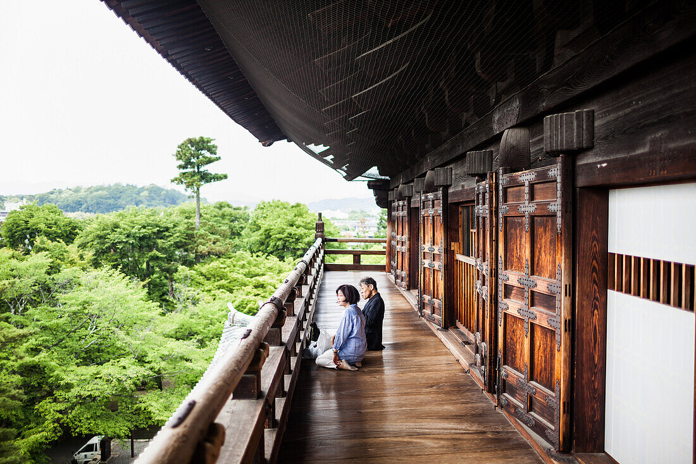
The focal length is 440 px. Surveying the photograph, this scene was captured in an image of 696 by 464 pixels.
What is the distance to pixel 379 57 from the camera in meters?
2.66

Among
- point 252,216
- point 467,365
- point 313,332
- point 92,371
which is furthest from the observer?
point 252,216

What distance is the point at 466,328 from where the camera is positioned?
4.78 meters

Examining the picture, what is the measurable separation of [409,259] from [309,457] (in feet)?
17.4

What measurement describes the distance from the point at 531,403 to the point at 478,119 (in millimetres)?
2202

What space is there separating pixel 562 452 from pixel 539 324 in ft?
2.22

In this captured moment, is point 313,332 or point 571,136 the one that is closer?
point 571,136

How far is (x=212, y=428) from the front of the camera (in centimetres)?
113

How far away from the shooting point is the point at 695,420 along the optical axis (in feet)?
5.11

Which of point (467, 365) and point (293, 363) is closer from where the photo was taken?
point (293, 363)

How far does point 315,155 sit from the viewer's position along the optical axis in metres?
7.67

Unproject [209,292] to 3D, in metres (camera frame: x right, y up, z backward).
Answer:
(-5.90, -2.59, -18.88)

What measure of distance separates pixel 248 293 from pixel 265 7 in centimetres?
1603

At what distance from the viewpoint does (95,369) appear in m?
11.7

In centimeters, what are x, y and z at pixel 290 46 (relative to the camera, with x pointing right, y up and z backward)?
(-36, 114, -272)

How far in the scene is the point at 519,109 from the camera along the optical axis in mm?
2783

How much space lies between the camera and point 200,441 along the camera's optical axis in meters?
1.03

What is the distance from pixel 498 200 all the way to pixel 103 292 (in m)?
13.6

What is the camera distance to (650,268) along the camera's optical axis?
1990mm

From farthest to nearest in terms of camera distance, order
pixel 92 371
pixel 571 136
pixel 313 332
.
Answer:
pixel 92 371 → pixel 313 332 → pixel 571 136

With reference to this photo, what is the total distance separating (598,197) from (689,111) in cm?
76

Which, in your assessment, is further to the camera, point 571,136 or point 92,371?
point 92,371

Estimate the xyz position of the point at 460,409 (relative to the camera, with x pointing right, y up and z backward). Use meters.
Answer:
(0.79, -1.25, -3.12)
